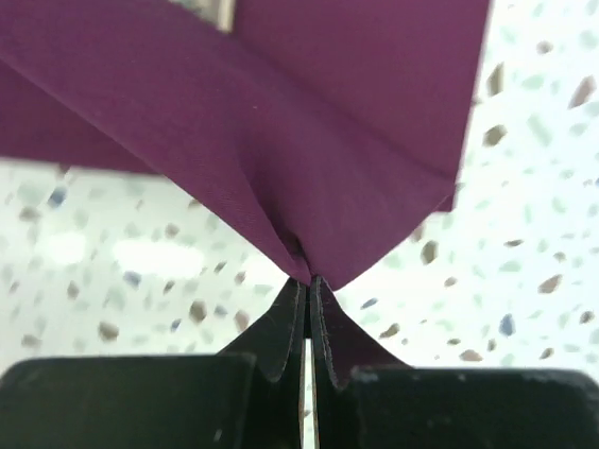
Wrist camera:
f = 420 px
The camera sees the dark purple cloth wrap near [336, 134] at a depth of 336 mm.
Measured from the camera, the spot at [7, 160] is 362 mm away.
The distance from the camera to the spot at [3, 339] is 388 mm.
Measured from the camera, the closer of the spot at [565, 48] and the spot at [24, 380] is the spot at [24, 380].
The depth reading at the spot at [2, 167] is 363 mm.
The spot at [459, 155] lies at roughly 351 mm from the camera.
